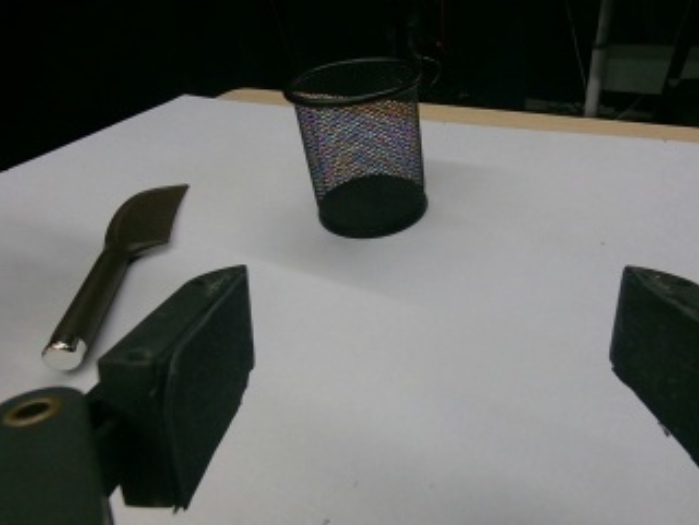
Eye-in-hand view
Before I do anything, I need to know how wide the cup is.
Options: 338 millimeters | 75 millimeters | 204 millimeters | 123 millimeters
75 millimeters
How long is the cup, as best you can tell?
Options: 71 millimeters | 23 millimeters | 124 millimeters | 41 millimeters
124 millimeters
